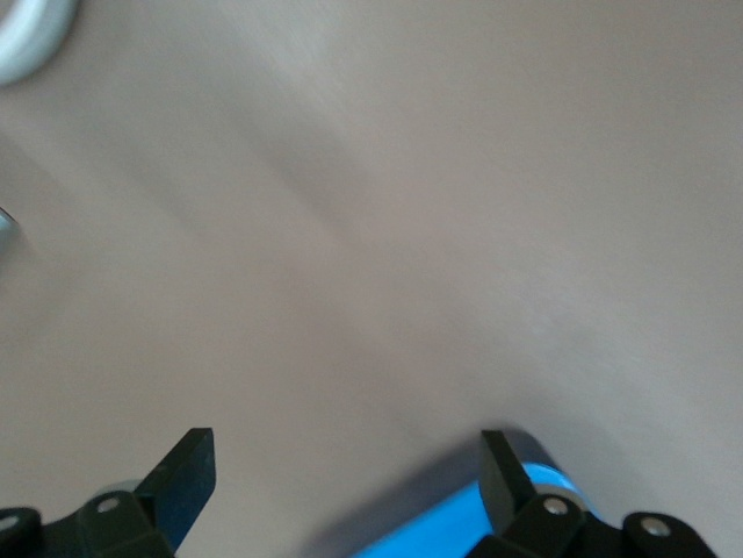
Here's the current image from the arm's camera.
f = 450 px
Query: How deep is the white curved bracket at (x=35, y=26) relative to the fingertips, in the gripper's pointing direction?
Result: Approximately 11.7 cm
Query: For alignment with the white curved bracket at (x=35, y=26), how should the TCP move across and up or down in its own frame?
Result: Left 18.9 cm, up 20.4 cm
